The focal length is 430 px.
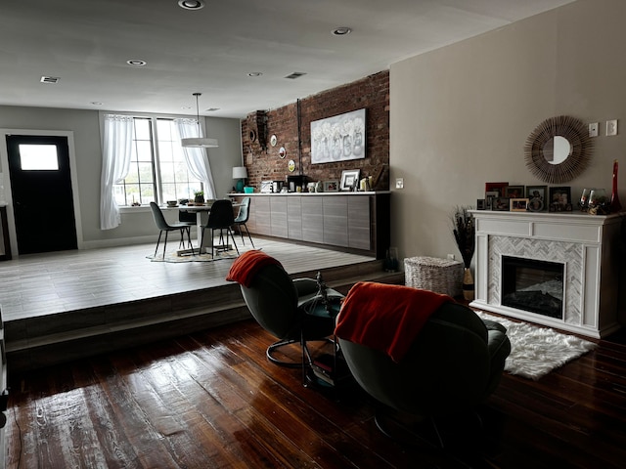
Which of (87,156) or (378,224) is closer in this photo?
(378,224)

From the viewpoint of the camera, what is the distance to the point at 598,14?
3.66m

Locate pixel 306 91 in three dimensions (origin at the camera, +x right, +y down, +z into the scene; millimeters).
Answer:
(-106, -2393, 7129)

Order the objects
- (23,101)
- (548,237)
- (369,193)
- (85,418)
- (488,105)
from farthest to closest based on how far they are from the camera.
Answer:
(23,101) > (369,193) > (488,105) > (548,237) > (85,418)

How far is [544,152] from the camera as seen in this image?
13.6 ft

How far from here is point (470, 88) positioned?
4.77m

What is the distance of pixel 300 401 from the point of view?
2676 millimetres

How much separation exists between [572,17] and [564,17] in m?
0.07

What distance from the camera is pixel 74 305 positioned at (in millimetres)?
3916

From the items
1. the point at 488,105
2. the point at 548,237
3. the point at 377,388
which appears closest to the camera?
the point at 377,388

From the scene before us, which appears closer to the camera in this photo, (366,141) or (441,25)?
(441,25)

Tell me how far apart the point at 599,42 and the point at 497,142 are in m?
1.22

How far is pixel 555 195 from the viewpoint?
399 centimetres

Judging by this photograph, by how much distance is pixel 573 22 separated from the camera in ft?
12.5

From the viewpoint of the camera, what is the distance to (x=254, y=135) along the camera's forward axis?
8883 mm

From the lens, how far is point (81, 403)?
2770 mm

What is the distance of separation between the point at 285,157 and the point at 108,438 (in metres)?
6.48

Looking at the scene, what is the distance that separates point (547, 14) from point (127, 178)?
24.2ft

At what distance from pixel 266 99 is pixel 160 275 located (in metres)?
3.87

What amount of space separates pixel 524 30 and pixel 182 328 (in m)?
4.41

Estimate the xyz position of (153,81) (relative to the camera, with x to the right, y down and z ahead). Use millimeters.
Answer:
(-2263, -2166, 6039)

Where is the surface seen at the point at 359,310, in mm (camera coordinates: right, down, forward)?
(216, 352, 1980)

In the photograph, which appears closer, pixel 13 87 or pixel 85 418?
pixel 85 418
